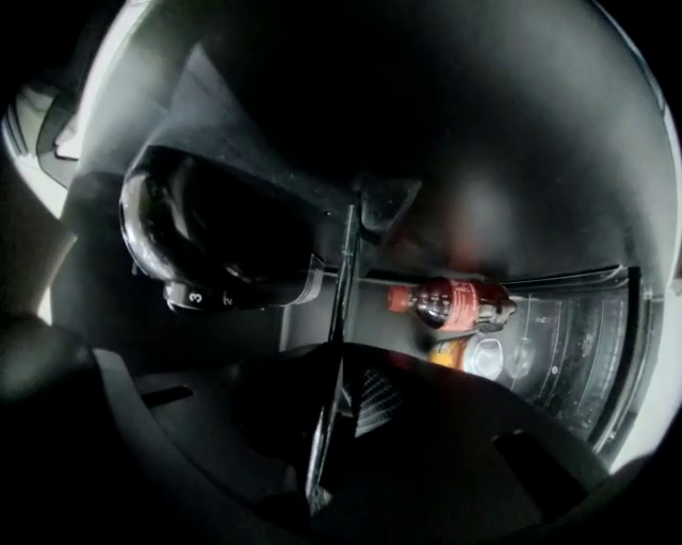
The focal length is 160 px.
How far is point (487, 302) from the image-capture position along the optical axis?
135mm

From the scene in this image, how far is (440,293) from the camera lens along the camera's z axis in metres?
0.15

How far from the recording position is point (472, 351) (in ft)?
0.45

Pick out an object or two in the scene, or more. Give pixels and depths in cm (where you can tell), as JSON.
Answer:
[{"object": "shelf", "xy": [341, 298]}, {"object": "dial", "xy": [213, 293]}, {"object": "bottle", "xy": [453, 303], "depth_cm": 13.8}]
